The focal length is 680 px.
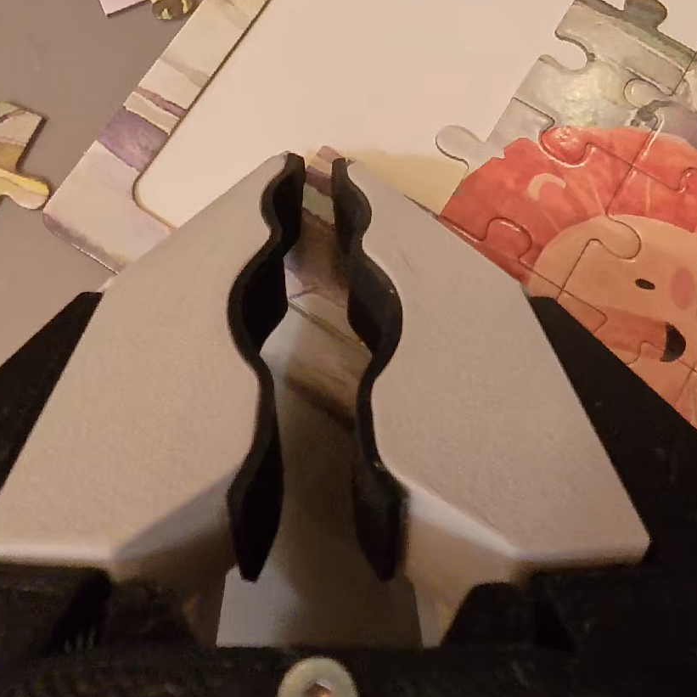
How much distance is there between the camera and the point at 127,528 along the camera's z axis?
6.9cm

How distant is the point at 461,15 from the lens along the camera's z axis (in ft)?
0.509

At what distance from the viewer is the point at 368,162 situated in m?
0.152

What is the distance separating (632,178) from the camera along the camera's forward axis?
0.154 meters

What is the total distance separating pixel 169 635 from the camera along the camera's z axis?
6.2cm

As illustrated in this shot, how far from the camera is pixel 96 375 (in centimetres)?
8.4

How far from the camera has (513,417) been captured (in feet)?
0.266

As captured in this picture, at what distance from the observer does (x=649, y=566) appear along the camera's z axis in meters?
0.069

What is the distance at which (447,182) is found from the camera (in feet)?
0.501
